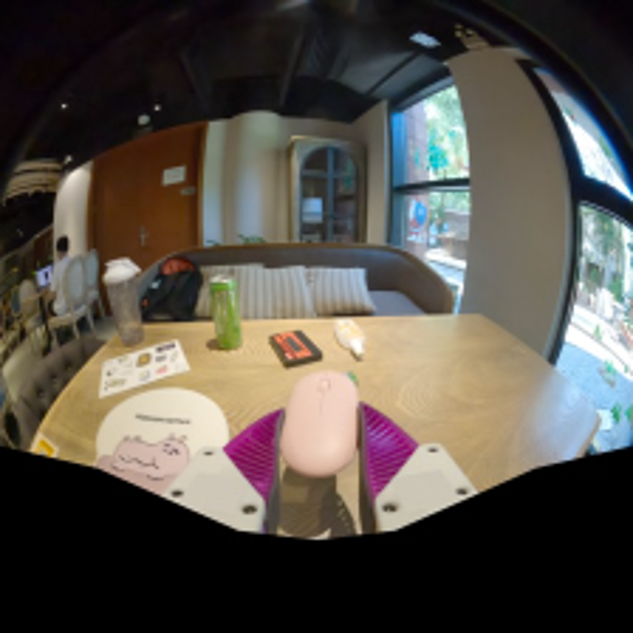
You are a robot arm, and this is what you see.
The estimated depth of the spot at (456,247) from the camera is 156.1 centimeters.
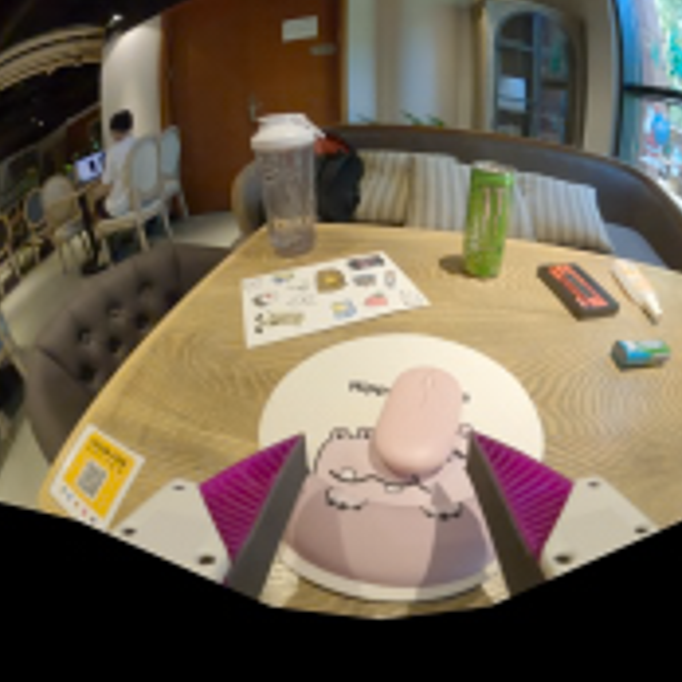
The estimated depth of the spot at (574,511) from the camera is 7.6 centimeters.
